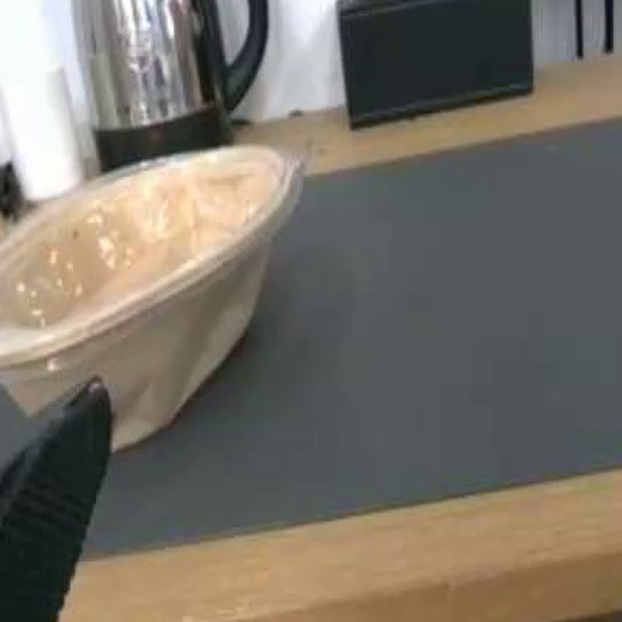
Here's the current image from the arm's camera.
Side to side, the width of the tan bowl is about 12.5 cm.
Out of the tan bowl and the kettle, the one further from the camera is the kettle.
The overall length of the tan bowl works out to 18.9 cm.
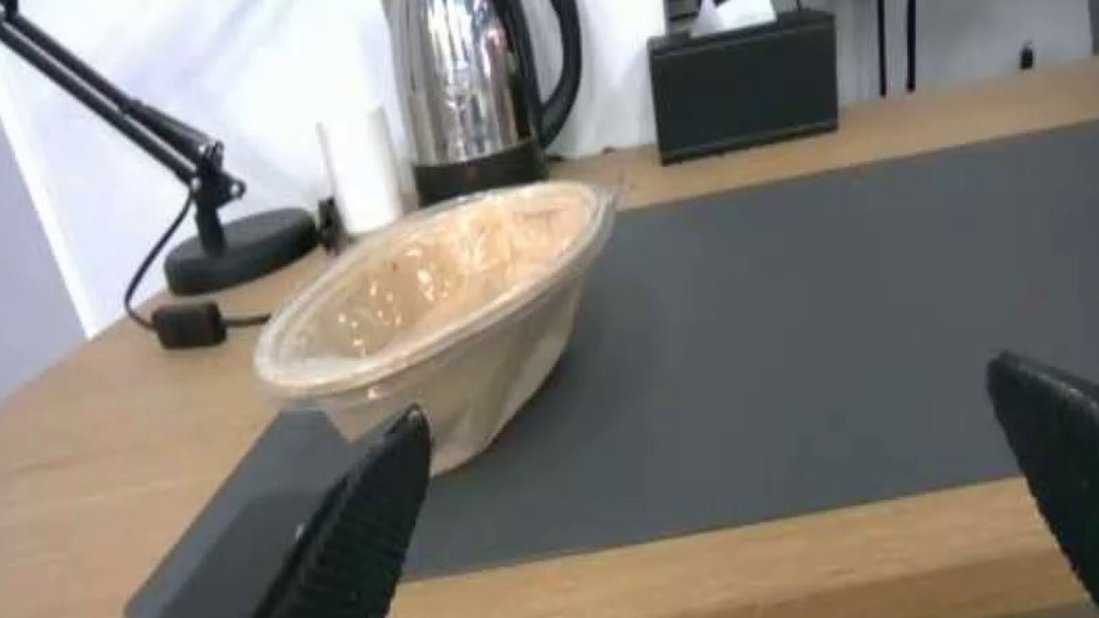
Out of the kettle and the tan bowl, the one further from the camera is the kettle.
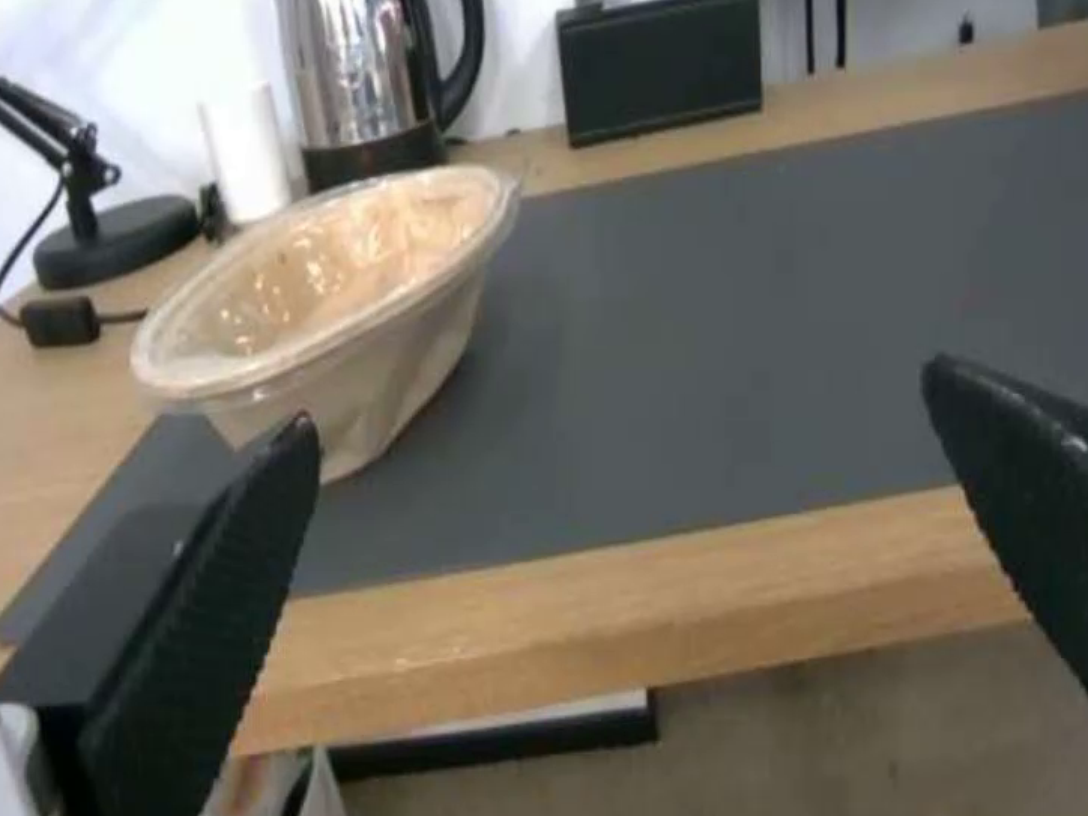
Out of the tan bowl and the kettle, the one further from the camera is the kettle.
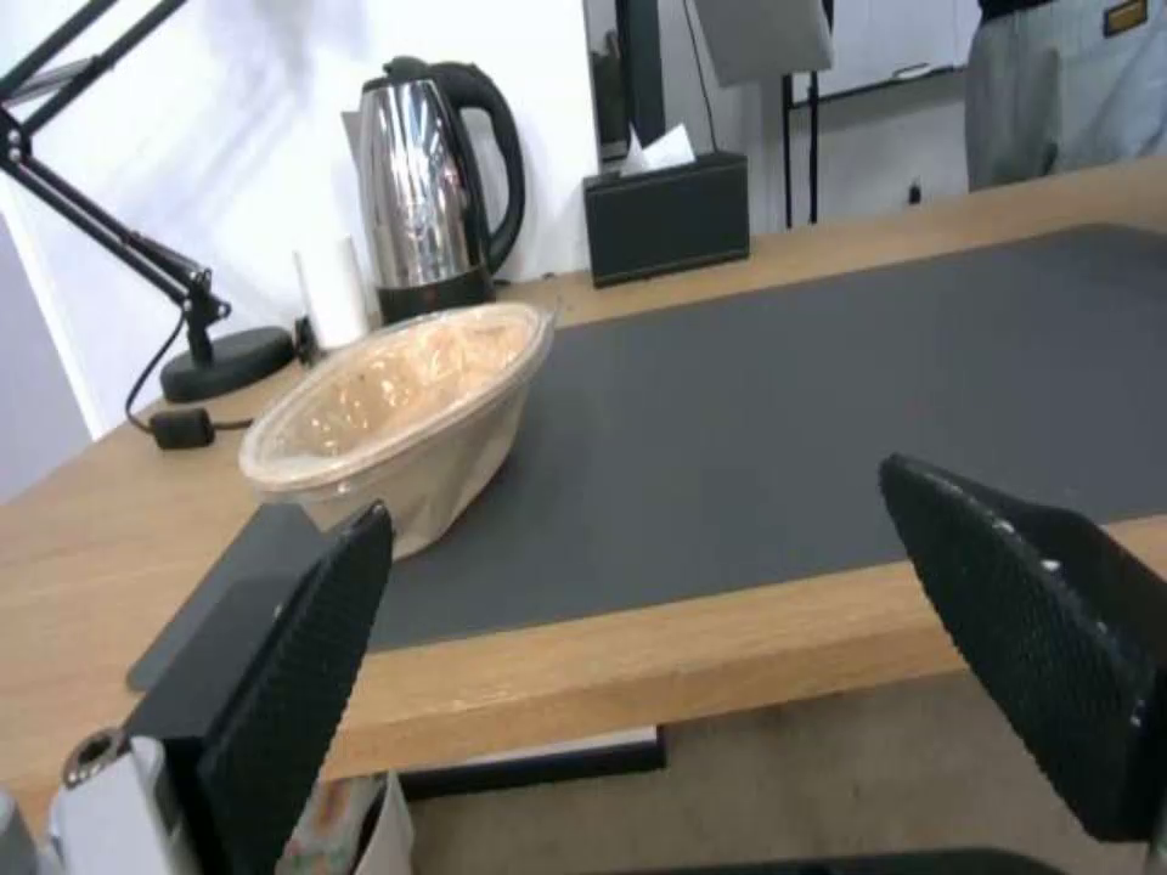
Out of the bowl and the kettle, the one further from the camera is the kettle.
